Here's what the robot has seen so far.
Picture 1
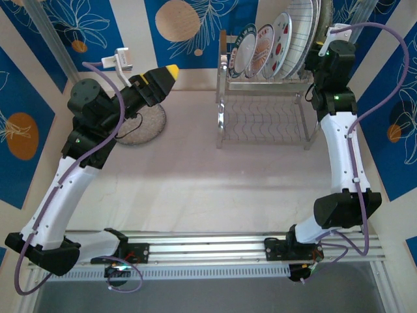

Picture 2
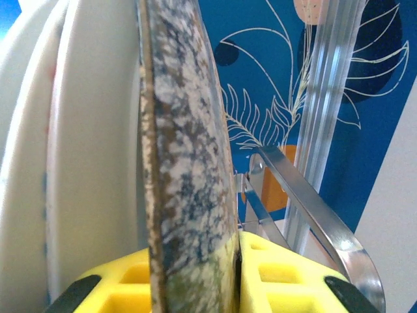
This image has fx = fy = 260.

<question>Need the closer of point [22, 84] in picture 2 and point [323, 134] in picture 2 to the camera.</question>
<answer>point [22, 84] in picture 2</answer>
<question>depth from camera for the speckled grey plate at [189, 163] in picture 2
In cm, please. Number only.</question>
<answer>5.4</answer>
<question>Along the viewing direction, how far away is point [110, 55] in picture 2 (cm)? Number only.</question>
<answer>7.8</answer>
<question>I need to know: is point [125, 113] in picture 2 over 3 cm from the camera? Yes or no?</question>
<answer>yes</answer>
